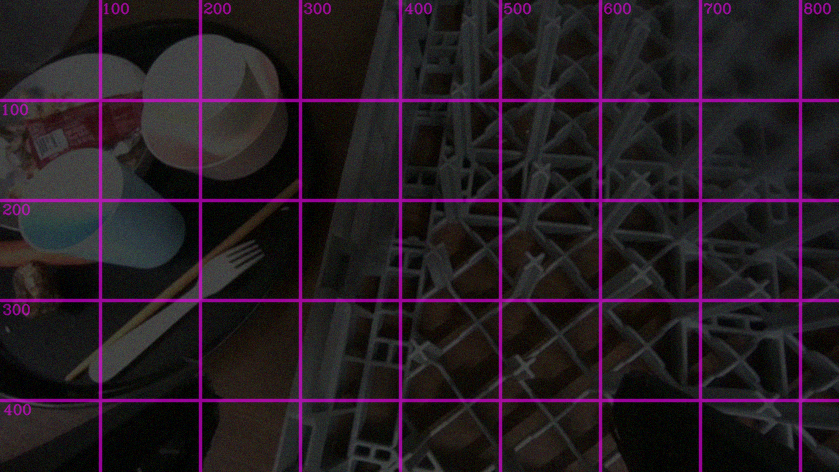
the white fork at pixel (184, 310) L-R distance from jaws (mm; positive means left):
+184
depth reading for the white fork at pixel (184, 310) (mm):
334
